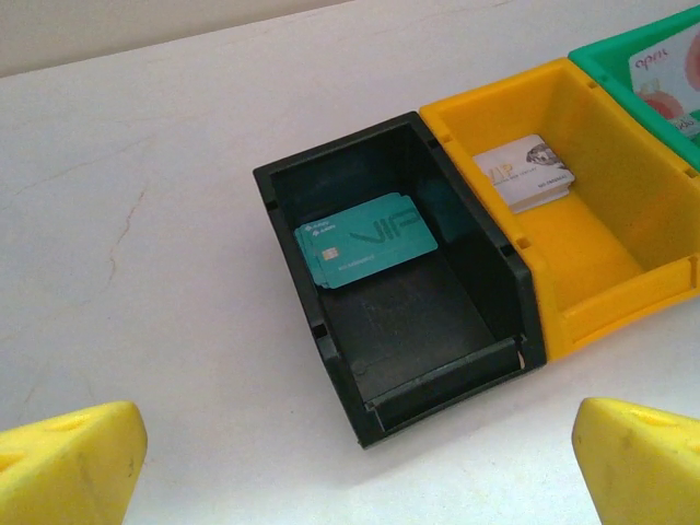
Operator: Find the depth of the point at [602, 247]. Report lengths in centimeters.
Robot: 31.2 cm
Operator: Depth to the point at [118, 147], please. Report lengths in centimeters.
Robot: 41.7 cm
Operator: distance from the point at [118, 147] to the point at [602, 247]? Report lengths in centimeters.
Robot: 43.6 cm
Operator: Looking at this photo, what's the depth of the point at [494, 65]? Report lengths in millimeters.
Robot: 423 mm
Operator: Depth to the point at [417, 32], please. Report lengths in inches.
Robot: 18.1 in
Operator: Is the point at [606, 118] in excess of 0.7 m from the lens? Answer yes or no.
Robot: No
